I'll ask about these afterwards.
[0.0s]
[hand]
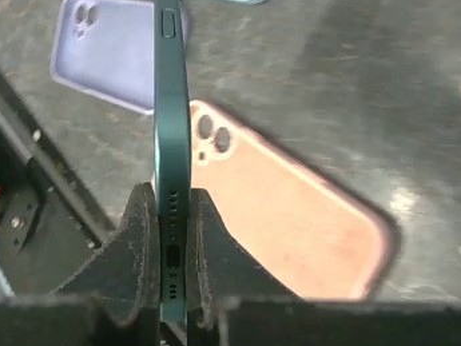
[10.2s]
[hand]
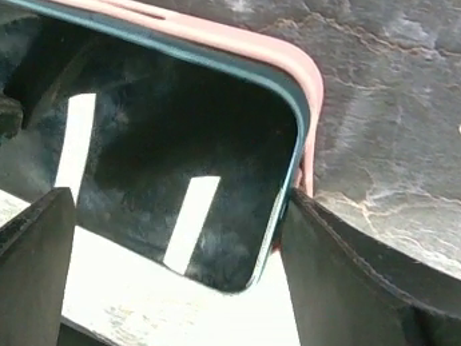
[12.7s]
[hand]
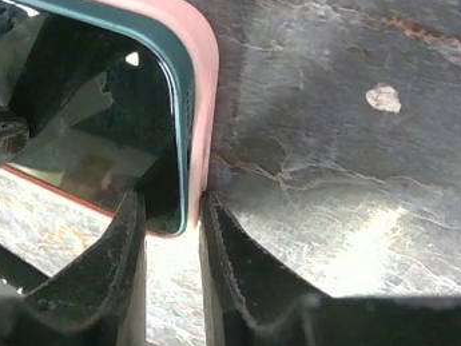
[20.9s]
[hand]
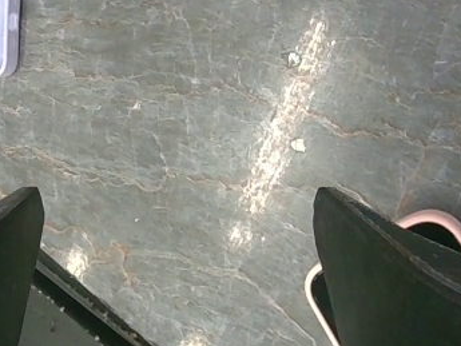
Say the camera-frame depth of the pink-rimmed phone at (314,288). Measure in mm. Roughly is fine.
248 millimetres
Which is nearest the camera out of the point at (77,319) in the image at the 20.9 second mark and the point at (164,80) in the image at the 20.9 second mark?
the point at (164,80) in the image at the 20.9 second mark
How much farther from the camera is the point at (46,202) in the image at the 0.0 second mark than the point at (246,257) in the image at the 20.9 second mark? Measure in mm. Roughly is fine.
178 millimetres
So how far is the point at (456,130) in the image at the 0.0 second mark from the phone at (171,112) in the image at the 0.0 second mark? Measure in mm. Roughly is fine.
168 millimetres
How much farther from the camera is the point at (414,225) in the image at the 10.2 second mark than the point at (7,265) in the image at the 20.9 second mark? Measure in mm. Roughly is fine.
35 millimetres
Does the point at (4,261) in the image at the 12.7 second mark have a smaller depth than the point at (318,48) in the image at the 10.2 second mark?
no
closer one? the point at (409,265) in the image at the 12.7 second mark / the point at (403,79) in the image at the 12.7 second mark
the point at (403,79) in the image at the 12.7 second mark
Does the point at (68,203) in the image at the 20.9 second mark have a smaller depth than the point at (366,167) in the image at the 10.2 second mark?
no
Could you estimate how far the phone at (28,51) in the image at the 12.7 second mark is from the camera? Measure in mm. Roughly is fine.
128 millimetres
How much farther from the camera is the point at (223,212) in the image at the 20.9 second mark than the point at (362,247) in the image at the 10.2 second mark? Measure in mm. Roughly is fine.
178 millimetres
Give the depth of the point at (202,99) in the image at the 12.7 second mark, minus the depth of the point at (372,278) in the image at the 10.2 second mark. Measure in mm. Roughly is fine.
33 millimetres
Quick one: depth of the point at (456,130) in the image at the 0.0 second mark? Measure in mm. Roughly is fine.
236 millimetres
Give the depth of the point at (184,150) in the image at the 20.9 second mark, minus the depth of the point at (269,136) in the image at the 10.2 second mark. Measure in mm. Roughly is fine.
157 millimetres
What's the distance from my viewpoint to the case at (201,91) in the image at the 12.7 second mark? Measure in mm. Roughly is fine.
118 millimetres
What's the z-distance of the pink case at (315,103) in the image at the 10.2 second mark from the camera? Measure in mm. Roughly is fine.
129 millimetres
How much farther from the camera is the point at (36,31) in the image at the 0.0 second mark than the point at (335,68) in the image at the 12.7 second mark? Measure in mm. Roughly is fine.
367 millimetres
